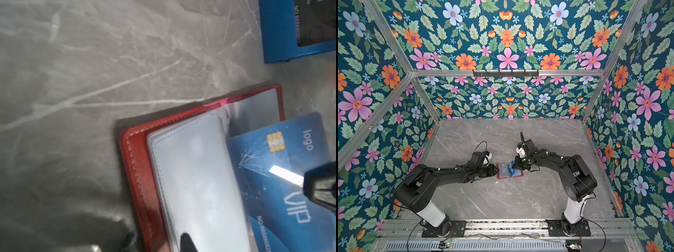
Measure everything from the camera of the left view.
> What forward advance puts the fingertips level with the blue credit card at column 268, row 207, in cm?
approximately 3.0 centimetres
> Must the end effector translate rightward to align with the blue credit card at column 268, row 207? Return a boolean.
true
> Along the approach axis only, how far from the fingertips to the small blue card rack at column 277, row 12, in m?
approximately 0.119 metres
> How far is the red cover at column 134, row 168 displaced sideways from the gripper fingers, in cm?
left: 1.3 centimetres
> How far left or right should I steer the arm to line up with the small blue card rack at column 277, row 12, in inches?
right: 3.6 inches
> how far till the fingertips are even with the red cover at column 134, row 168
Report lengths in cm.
approximately 1.4 centimetres
